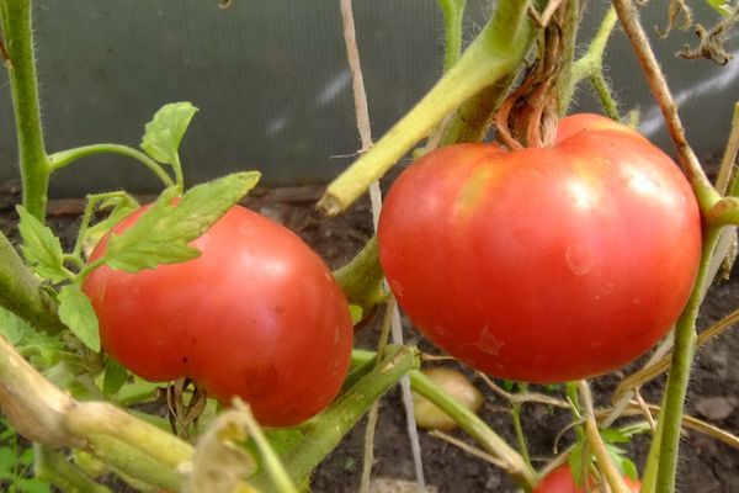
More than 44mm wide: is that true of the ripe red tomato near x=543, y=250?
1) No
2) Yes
2

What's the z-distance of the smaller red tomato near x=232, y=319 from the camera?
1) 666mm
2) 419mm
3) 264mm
2

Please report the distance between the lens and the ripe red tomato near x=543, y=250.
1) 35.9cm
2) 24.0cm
1

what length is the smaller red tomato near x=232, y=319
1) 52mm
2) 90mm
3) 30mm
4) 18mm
2

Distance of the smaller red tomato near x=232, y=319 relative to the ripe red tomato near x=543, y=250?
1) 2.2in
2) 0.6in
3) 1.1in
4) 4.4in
4

